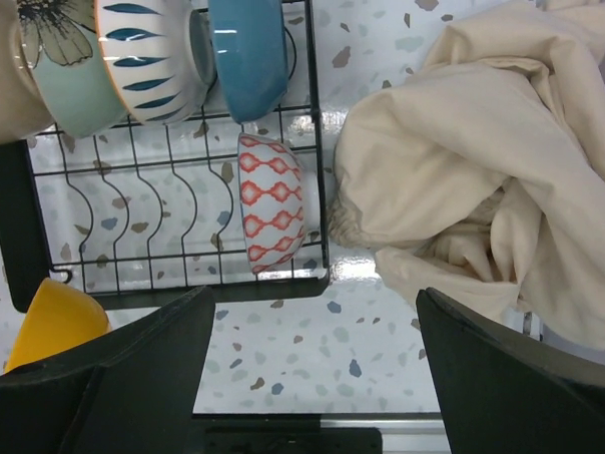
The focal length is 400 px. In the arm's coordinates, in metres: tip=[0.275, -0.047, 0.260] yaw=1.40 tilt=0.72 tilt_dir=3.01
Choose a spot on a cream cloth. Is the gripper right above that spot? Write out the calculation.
Cream cloth: pixel (473, 192)
Going straight down, the gripper lands at: (324, 231)
Offset right in the image: about 0.118 m
Offset up in the image: about 0.034 m
Image right, in the arm's axes = (cos(yaw), sin(yaw)) = (cos(1.40), sin(1.40)) = (0.170, 0.985)
Image up, in the arm's axes = (-sin(yaw), cos(yaw)) = (-0.985, 0.170)
Move = offset right * image right + offset up * image up = 0.118 * (0.170, 0.985) + 0.034 * (-0.985, 0.170) = (-0.013, 0.122) m
Target = tip + move = (0.275, -0.047) + (-0.013, 0.122) = (0.262, 0.075) m
Distance to move = sqrt((-0.013)^2 + 0.122^2) = 0.123 m
Lined up (within 0.02 m)? 0.123 >= 0.02, so no
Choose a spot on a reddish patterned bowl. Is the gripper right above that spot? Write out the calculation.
Reddish patterned bowl: pixel (279, 192)
Going straight down, the gripper lands at: (324, 231)
Offset right in the image: about -0.030 m
Offset up in the image: about 0.034 m
Image right, in the arm's axes = (cos(yaw), sin(yaw)) = (cos(1.40), sin(1.40)) = (0.170, 0.985)
Image up, in the arm's axes = (-sin(yaw), cos(yaw)) = (-0.985, 0.170)
Move = offset right * image right + offset up * image up = -0.030 * (0.170, 0.985) + 0.034 * (-0.985, 0.170) = (-0.039, -0.024) m
Target = tip + move = (0.275, -0.047) + (-0.039, -0.024) = (0.236, -0.071) m
Distance to move = sqrt((-0.039)^2 + (-0.024)^2) = 0.046 m
Lined up (within 0.02 m)? 0.046 >= 0.02, so no
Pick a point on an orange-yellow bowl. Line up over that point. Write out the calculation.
Orange-yellow bowl: pixel (63, 320)
Going straight down, the gripper lands at: (324, 231)
Offset right in the image: about -0.152 m
Offset up in the image: about -0.038 m
Image right, in the arm's axes = (cos(yaw), sin(yaw)) = (cos(1.40), sin(1.40)) = (0.170, 0.985)
Image up, in the arm's axes = (-sin(yaw), cos(yaw)) = (-0.985, 0.170)
Move = offset right * image right + offset up * image up = -0.152 * (0.170, 0.985) + (-0.038) * (-0.985, 0.170) = (0.012, -0.156) m
Target = tip + move = (0.275, -0.047) + (0.012, -0.156) = (0.287, -0.203) m
Distance to move = sqrt(0.012^2 + (-0.156)^2) = 0.156 m
Already lined up (within 0.02 m)? 0.156 >= 0.02, so no
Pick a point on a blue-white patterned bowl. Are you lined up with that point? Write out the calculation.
Blue-white patterned bowl: pixel (154, 42)
Going straight down, the gripper lands at: (324, 231)
Offset right in the image: about -0.114 m
Offset up in the image: about 0.136 m
Image right, in the arm's axes = (cos(yaw), sin(yaw)) = (cos(1.40), sin(1.40)) = (0.170, 0.985)
Image up, in the arm's axes = (-sin(yaw), cos(yaw)) = (-0.985, 0.170)
Move = offset right * image right + offset up * image up = -0.114 * (0.170, 0.985) + 0.136 * (-0.985, 0.170) = (-0.153, -0.089) m
Target = tip + move = (0.275, -0.047) + (-0.153, -0.089) = (0.122, -0.136) m
Distance to move = sqrt((-0.153)^2 + (-0.089)^2) = 0.177 m
Lined up (within 0.02 m)? 0.177 >= 0.02, so no
